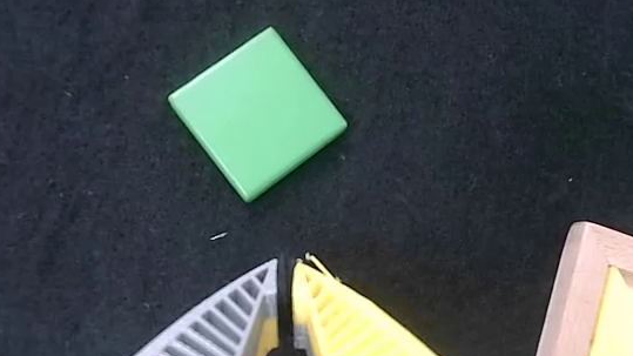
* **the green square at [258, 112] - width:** 0.035 m.
